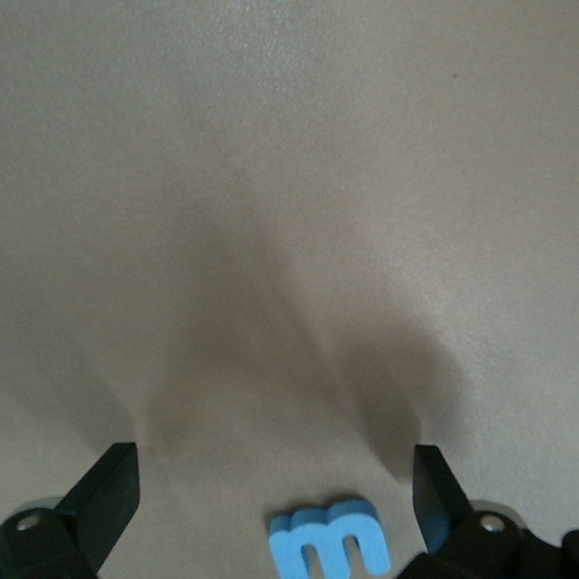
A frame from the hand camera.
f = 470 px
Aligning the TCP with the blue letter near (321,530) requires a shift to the right.
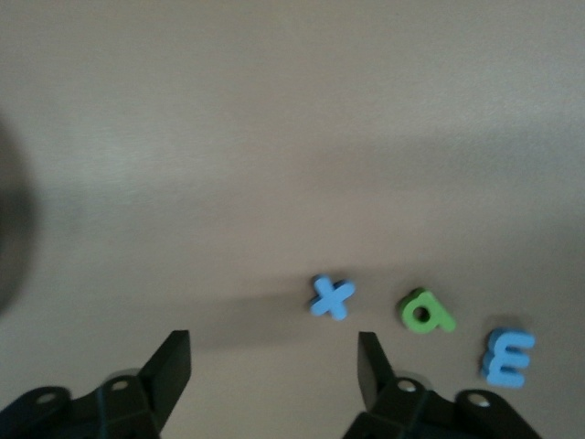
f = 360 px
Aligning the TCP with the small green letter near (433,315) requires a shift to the right.
